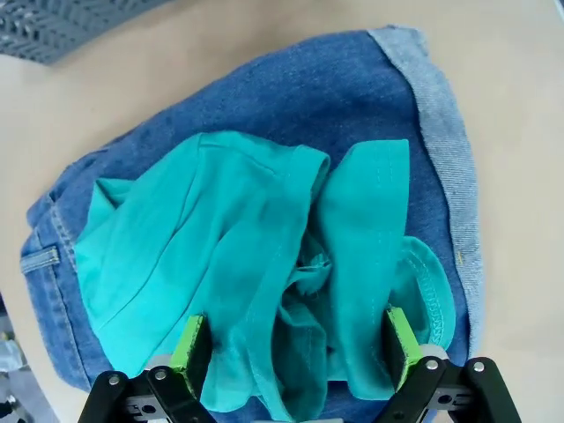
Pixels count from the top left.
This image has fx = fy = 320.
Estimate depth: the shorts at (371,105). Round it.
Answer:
0.14 meters
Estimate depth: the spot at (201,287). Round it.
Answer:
0.12 meters
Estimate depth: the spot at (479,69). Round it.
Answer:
0.17 meters
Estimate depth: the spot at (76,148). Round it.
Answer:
0.21 meters
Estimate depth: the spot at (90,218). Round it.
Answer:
0.16 meters
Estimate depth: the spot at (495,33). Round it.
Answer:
0.16 meters
